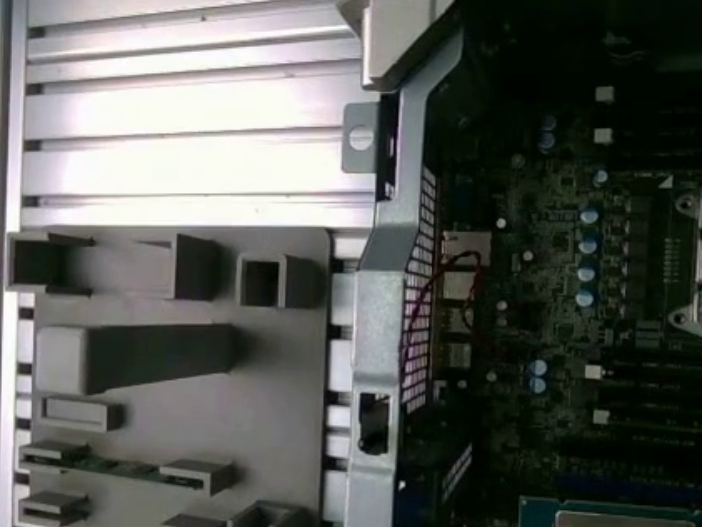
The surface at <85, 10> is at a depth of 0.436 m.
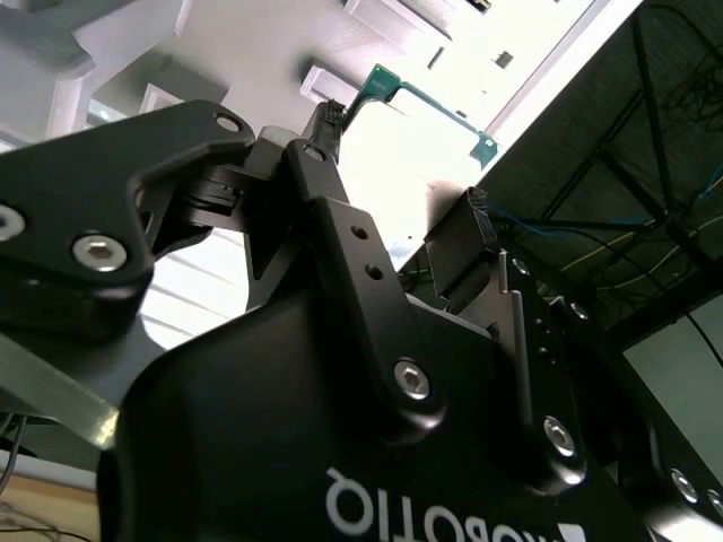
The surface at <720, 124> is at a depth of 1.146 m.
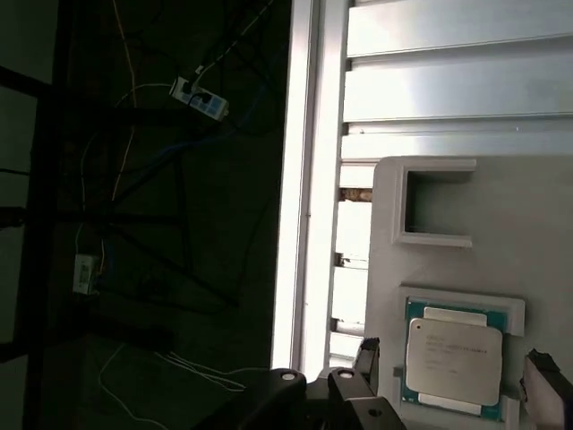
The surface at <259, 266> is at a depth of 1.041 m.
